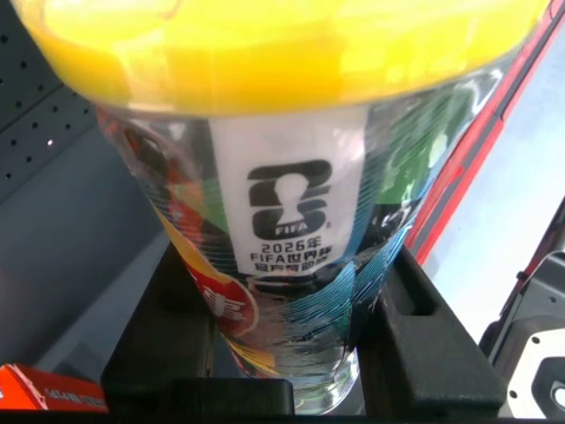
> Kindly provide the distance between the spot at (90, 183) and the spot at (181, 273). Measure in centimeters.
30.4 centimeters
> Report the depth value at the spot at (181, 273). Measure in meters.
0.083 meters
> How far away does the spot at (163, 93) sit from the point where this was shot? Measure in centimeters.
3.8 centimeters
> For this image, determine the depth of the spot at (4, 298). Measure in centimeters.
28.1 centimeters
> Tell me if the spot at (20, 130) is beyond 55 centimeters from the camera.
no
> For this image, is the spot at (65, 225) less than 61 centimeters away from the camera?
yes
